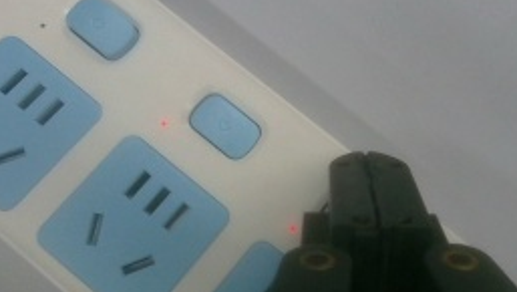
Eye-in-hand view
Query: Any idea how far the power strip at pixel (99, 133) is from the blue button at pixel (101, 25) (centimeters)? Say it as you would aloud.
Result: three centimetres
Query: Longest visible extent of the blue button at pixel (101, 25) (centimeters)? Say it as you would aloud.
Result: two centimetres
